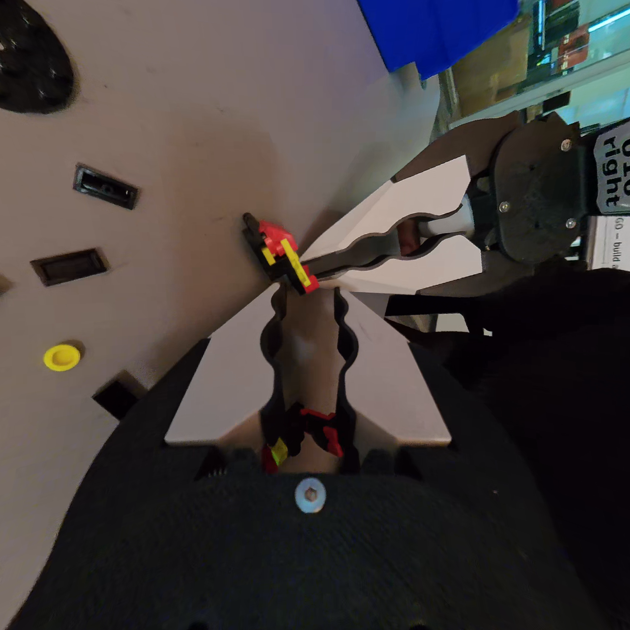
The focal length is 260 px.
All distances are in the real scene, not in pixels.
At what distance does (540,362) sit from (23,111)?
0.333m

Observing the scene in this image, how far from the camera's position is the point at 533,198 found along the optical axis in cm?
14.2

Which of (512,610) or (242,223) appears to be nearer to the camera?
(512,610)

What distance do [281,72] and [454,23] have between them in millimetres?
171

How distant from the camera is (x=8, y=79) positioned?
72 mm

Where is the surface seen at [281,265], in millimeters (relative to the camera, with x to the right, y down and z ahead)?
(-17, -24, 131)

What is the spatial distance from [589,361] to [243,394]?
0.267 meters

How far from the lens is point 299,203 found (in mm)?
165

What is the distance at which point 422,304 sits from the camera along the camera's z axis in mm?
465

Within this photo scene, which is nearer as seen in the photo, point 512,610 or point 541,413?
point 512,610

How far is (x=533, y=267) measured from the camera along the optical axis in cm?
15.6

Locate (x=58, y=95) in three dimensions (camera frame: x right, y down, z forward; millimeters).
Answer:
(-76, -65, 78)

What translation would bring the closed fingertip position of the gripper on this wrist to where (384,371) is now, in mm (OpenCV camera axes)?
(22, 32, -70)

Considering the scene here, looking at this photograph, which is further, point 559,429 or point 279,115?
point 559,429

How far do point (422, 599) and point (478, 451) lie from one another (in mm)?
33

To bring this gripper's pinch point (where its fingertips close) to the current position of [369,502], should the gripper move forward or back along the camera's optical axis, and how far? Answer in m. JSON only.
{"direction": "back", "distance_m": 0.103}

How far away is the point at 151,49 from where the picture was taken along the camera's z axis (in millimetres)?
101

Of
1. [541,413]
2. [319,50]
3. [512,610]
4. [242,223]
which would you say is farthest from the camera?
[541,413]

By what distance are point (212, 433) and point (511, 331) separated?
0.351 meters

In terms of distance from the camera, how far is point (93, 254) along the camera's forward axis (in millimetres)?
86

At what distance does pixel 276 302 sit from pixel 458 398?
81mm

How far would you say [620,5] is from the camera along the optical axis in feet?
10.851

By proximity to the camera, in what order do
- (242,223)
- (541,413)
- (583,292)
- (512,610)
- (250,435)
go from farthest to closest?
(583,292), (541,413), (242,223), (250,435), (512,610)

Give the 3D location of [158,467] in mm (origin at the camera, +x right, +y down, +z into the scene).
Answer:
(-34, 33, 58)

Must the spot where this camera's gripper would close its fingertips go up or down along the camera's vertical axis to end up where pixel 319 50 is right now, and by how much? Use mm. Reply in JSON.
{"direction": "up", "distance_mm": 163}

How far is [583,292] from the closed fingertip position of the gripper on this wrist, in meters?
0.296

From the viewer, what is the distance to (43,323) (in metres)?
0.079
